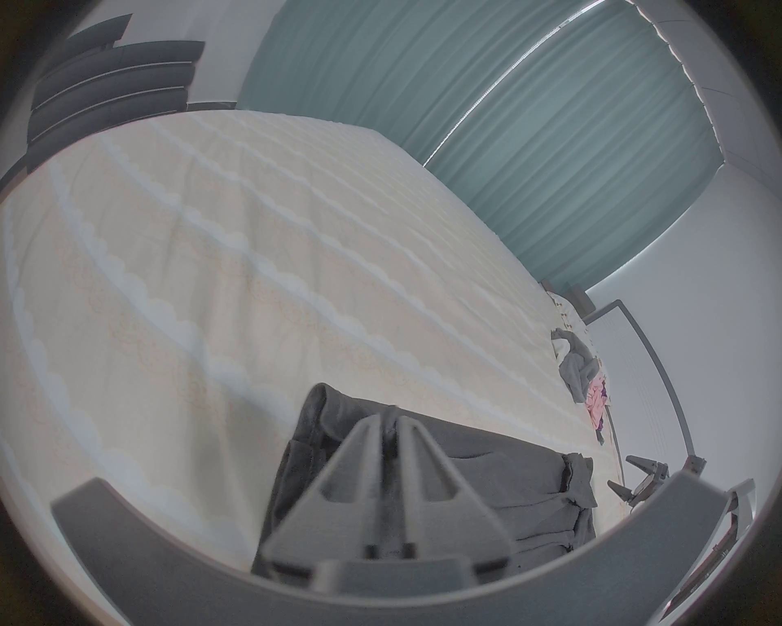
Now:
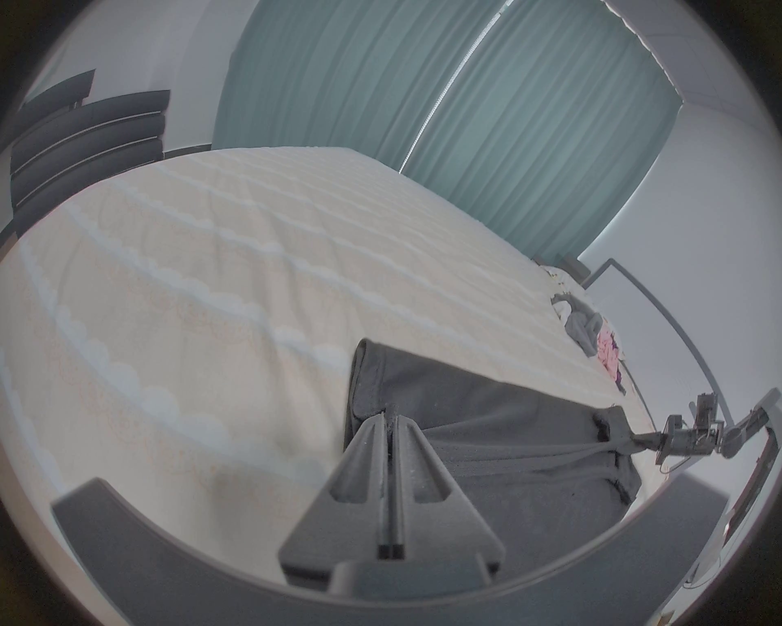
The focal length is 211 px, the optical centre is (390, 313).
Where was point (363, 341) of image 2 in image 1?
[319, 386]
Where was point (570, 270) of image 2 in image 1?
[575, 302]
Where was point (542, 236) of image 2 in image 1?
[555, 262]
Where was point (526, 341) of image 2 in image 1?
[517, 386]
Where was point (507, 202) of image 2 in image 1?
[527, 220]
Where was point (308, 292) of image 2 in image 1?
[263, 309]
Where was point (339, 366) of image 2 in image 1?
[279, 417]
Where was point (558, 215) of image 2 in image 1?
[575, 244]
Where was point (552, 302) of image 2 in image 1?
[552, 337]
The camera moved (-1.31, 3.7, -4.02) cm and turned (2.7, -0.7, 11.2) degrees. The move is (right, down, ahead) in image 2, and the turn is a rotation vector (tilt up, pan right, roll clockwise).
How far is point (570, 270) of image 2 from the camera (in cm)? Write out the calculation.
Match in image 1: (575, 302)
Lens distortion: too large to triangulate
Estimated depth ≈ 144.3 cm
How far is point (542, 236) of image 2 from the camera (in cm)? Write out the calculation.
Match in image 1: (555, 262)
Lens distortion: too large to triangulate
Estimated depth ≈ 145.1 cm
